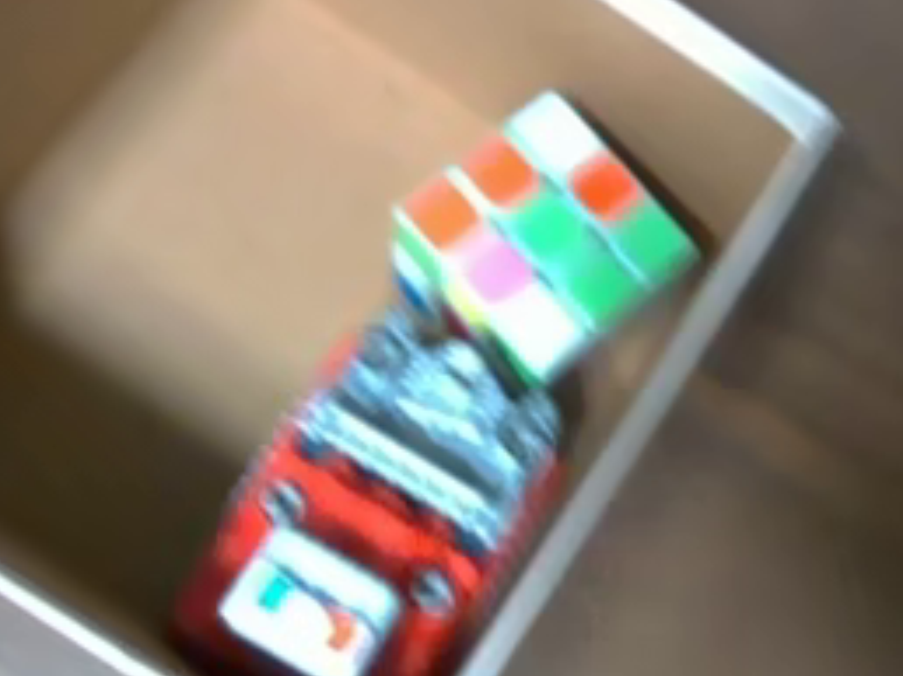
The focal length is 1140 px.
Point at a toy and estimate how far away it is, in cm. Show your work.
Position in the image: (533, 236)
Edge pixels: (453, 311), (629, 167)
Apparent size = √((629 - 453)² + (311 - 167)²) = 227 px
Physical size ≈ 6.0 cm
Depth = focal length × physical size / apparent size = 1140 × 6.0 / 227 = 30.1 cm
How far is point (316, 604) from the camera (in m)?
0.236
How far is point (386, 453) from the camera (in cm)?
26.6
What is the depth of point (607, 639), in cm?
33.2
